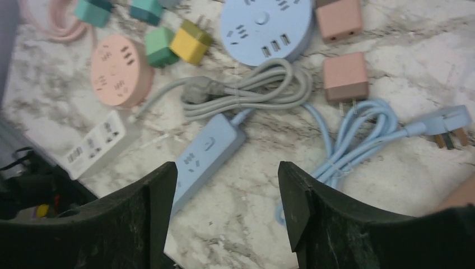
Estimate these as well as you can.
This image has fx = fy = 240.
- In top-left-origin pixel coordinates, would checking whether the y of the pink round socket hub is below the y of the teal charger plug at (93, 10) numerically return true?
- no
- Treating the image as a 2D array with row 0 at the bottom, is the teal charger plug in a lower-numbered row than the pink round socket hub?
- no
